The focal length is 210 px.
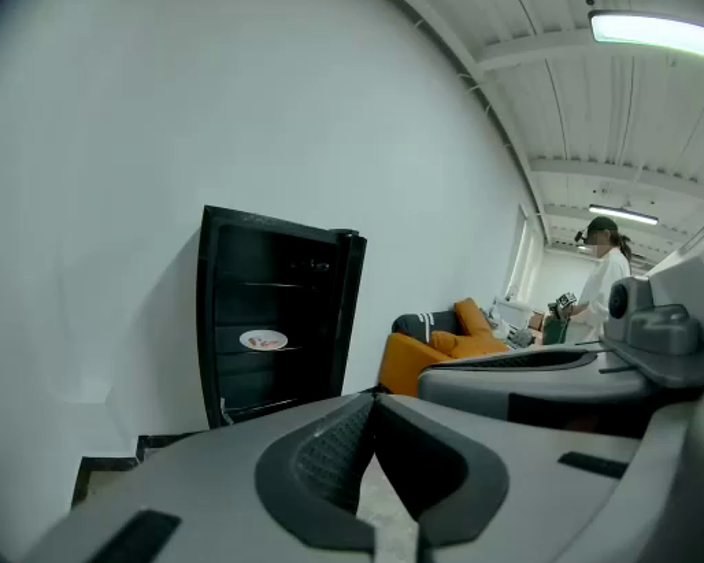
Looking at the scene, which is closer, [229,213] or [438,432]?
[438,432]

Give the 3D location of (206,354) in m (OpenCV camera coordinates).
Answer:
(-0.358, 0.169, 0.437)

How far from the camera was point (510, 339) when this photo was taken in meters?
1.742

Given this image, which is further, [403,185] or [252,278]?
[403,185]

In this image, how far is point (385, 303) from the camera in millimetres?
1235

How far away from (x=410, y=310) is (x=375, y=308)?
32.5 cm

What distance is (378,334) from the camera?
1.259m

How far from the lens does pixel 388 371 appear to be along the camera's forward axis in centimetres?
131.0

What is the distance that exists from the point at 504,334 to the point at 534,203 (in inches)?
117.68

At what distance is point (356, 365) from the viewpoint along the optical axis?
1.209 m

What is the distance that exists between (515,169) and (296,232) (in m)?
3.173

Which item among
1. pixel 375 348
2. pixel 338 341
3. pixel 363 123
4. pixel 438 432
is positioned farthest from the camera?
pixel 375 348

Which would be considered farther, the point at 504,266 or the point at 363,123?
the point at 504,266

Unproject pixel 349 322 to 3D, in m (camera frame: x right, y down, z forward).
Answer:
(-0.007, 0.125, 0.621)

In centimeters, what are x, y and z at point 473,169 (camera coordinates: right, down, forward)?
(102.5, -100.2, 151.0)

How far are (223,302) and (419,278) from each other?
3.783 ft

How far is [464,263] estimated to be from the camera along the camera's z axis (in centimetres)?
170.3

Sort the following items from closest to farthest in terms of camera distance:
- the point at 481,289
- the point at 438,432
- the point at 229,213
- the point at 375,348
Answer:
the point at 438,432 < the point at 229,213 < the point at 375,348 < the point at 481,289

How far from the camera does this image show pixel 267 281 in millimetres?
795

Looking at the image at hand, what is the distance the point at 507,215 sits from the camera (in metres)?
2.164

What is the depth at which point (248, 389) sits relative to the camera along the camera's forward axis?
82.6 cm

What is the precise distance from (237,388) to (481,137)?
8.542ft

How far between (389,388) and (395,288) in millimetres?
700
